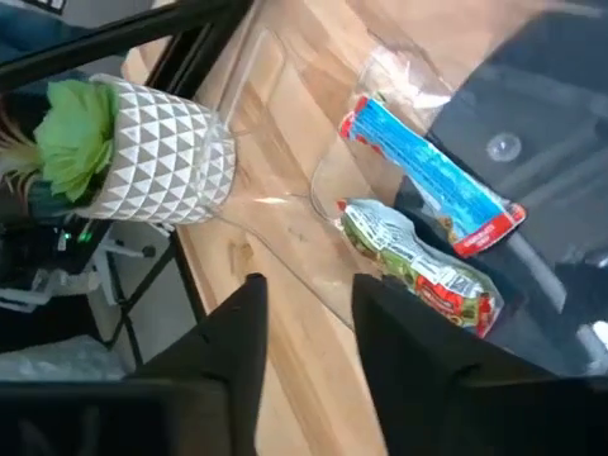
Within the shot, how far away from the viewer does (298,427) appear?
34.2 centimetres

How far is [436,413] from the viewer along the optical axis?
0.218 feet

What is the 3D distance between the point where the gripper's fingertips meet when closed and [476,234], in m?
0.159

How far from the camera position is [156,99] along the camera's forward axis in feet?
1.169

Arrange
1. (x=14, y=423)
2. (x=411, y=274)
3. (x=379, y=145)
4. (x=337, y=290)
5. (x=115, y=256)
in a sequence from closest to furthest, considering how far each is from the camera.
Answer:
1. (x=14, y=423)
2. (x=411, y=274)
3. (x=379, y=145)
4. (x=337, y=290)
5. (x=115, y=256)

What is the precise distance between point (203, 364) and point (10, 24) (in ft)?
5.831

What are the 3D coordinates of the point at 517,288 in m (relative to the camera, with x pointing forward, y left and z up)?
(0.239, -0.120, -0.034)

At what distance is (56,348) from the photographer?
2089 mm

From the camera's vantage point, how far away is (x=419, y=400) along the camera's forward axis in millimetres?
71

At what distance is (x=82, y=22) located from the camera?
4.627 feet

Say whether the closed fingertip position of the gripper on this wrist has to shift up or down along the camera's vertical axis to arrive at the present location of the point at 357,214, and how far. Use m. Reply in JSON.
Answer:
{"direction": "up", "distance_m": 0.027}

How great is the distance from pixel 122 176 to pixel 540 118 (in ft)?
0.974

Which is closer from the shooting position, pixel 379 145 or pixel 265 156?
pixel 379 145

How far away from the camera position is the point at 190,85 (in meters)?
0.453

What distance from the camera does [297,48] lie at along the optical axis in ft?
1.203

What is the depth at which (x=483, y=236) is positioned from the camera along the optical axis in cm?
23.7

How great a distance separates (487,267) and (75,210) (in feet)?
1.085

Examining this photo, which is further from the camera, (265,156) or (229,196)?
(229,196)

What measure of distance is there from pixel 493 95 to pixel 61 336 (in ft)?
8.224

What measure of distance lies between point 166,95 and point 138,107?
0.048 m

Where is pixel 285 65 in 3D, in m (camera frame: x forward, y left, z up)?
(0.375, 0.017, 0.149)

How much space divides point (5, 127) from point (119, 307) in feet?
7.154

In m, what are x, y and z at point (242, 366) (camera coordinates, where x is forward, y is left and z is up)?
(0.064, 0.010, -0.022)

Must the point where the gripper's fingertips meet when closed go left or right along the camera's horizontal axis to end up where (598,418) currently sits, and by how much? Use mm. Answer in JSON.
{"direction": "right", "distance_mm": 23}

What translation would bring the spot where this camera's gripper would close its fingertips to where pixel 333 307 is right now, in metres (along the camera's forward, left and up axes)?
(0.216, -0.019, -0.044)

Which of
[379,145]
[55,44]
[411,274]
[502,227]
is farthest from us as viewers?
[55,44]

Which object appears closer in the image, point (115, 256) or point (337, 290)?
point (337, 290)
